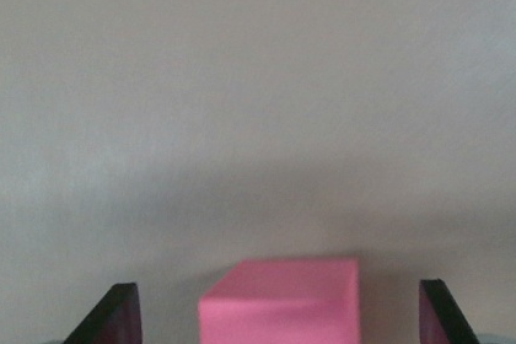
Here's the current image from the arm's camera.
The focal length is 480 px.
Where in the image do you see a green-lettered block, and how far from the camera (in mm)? no green-lettered block in this image
